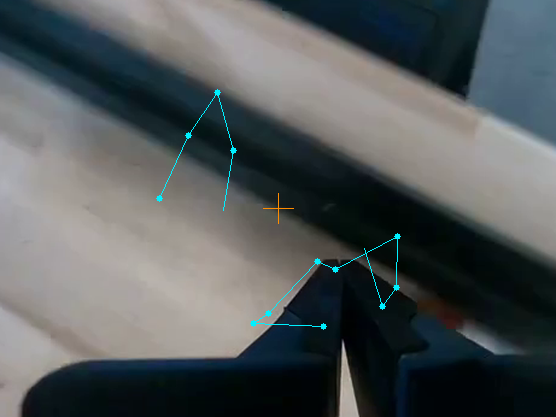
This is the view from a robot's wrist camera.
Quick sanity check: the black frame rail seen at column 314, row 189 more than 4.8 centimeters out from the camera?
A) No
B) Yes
B
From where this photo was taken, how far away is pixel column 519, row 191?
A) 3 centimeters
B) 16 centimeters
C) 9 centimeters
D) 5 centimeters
C
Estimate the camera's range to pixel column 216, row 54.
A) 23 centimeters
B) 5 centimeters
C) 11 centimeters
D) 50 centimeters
C
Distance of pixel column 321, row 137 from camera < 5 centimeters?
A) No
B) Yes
A
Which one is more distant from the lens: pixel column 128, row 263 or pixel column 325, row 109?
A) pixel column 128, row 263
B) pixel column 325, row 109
A
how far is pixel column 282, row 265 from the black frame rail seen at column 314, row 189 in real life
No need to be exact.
3 centimeters
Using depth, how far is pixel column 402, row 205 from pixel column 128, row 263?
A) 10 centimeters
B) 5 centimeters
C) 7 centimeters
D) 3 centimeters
A
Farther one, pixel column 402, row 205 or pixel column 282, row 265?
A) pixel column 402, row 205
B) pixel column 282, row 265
B
